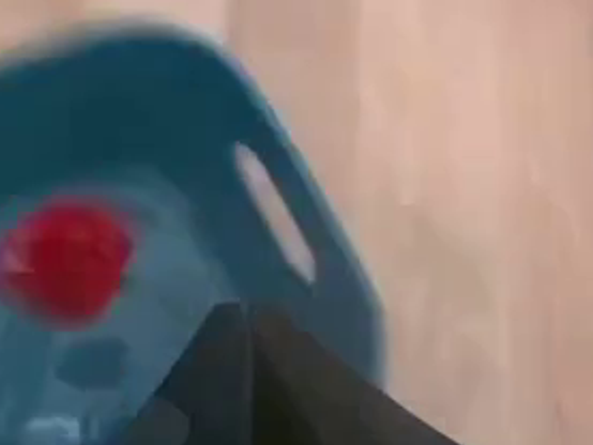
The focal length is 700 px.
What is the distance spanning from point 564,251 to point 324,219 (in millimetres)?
110

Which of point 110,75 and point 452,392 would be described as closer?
point 110,75

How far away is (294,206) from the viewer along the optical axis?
0.153 m

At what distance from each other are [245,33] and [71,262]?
9.9 cm

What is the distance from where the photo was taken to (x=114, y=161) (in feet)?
0.619

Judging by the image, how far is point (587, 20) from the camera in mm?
263

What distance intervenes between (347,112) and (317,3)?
0.142 feet

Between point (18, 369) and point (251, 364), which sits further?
point (18, 369)

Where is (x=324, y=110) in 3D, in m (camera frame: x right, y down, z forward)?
(0.008, -0.036, 0.226)

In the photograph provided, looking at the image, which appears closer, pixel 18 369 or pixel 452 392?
pixel 18 369

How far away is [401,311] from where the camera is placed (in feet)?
0.682

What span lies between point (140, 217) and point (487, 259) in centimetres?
10.5

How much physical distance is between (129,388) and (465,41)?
162 millimetres

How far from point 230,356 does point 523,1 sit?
0.715 feet

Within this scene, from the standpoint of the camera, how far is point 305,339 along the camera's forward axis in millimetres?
93

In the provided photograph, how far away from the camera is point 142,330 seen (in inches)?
7.22

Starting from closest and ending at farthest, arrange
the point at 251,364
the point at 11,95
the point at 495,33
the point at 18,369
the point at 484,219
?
the point at 251,364 → the point at 11,95 → the point at 18,369 → the point at 484,219 → the point at 495,33

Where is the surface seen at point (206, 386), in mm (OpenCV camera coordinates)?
(-10, 18, 75)

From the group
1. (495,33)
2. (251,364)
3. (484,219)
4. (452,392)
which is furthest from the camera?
(495,33)

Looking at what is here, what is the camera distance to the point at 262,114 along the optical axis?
5.91 inches

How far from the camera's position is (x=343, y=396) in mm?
76

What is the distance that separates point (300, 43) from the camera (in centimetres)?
23.4

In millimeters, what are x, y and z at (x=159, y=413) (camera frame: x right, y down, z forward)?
(-14, 19, 68)
